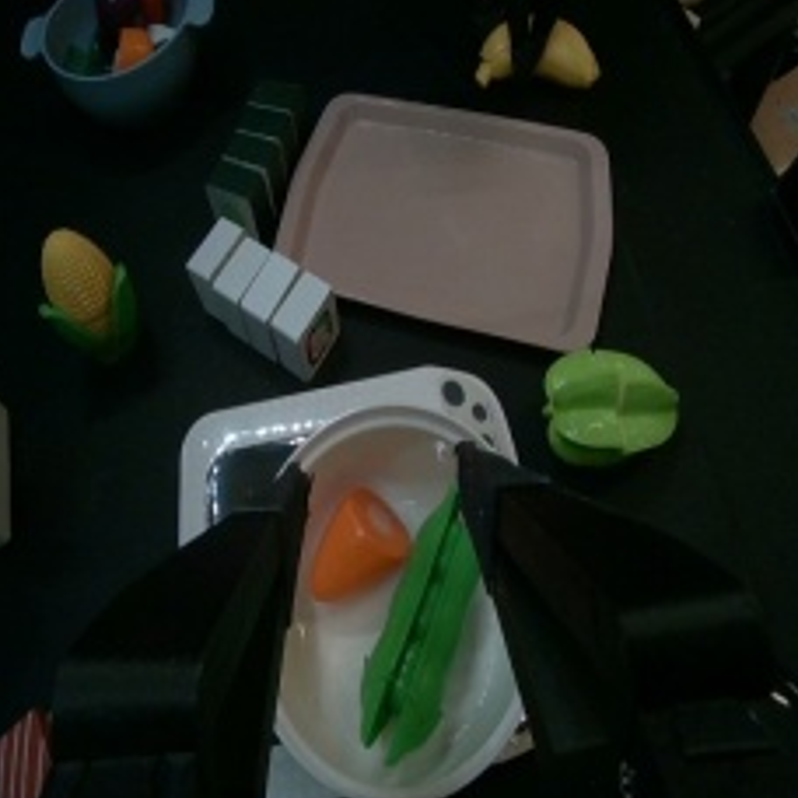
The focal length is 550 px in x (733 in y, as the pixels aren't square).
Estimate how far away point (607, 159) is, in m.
0.38
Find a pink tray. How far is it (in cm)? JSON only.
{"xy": [491, 225], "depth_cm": 37.3}
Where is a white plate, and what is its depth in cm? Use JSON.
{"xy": [407, 456], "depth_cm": 25.7}
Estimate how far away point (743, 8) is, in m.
0.71
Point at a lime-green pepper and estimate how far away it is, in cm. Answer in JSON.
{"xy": [407, 673], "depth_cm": 22.0}
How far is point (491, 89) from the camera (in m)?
0.42
